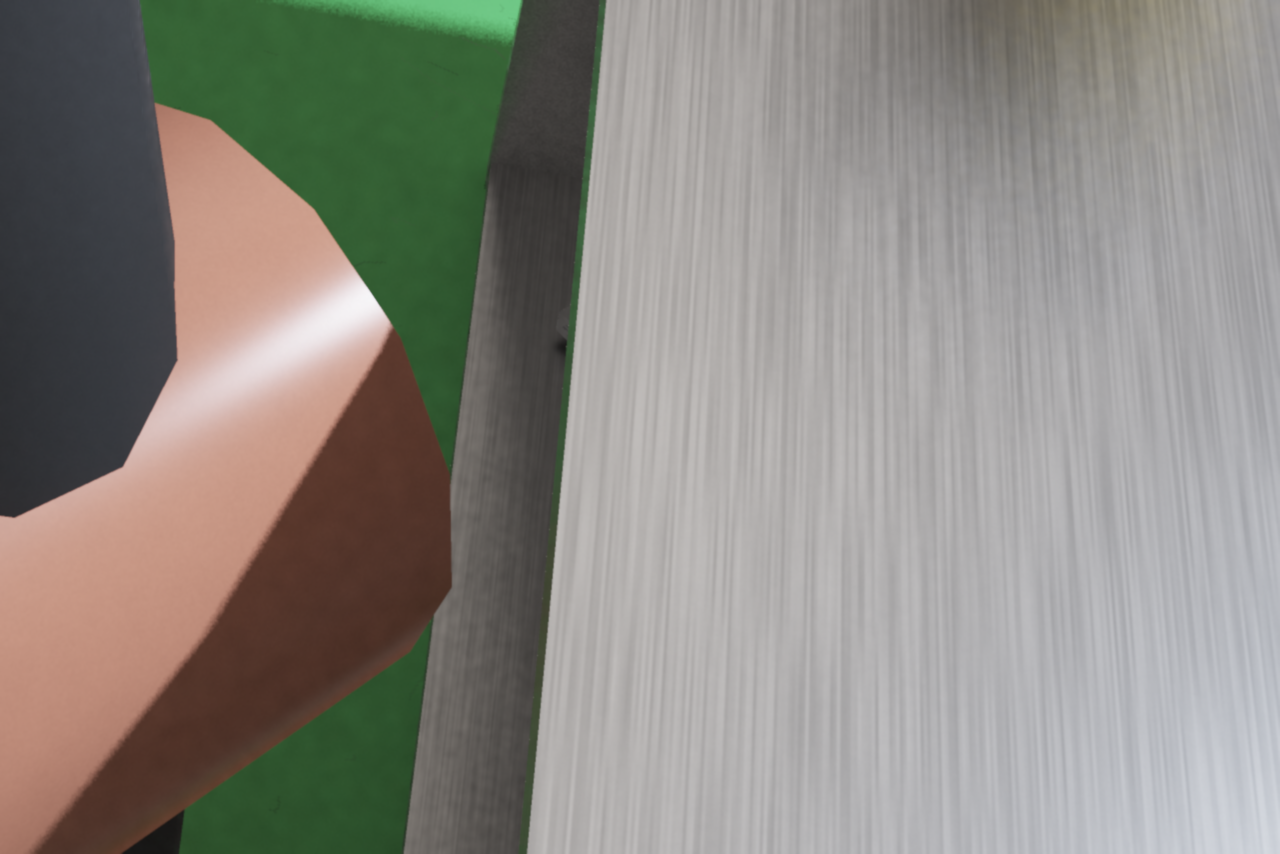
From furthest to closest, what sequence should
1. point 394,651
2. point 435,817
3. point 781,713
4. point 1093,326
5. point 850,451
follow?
point 435,817, point 394,651, point 1093,326, point 850,451, point 781,713

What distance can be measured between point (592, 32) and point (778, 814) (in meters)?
0.420

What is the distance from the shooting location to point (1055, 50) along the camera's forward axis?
1.475 ft

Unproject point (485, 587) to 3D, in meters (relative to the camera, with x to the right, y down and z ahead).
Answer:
(-0.036, 0.037, 0.678)

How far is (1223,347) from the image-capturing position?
0.412m

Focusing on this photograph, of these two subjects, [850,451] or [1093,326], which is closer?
[850,451]

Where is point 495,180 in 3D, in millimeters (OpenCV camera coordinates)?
(-38, -65, 768)

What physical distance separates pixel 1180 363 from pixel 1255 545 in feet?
0.107

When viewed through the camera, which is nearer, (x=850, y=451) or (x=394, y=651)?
(x=850, y=451)

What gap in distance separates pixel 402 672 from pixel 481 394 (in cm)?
8.2

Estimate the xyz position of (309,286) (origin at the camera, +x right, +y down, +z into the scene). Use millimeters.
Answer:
(-47, -20, 414)

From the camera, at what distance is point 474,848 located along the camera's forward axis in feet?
2.066

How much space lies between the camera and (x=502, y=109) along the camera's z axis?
0.759 metres

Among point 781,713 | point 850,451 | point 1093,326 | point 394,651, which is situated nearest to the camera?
point 781,713

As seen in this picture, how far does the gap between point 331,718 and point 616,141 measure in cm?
27.1

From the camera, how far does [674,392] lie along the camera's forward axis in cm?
38.7

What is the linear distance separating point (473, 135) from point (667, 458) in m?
0.425

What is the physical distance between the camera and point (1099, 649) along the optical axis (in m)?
0.371

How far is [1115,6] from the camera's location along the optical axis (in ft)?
1.508

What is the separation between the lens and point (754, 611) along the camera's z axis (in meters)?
0.365

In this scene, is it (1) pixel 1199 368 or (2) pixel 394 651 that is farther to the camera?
(2) pixel 394 651

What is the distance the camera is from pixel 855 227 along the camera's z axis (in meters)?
0.415

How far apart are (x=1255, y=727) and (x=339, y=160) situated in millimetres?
452
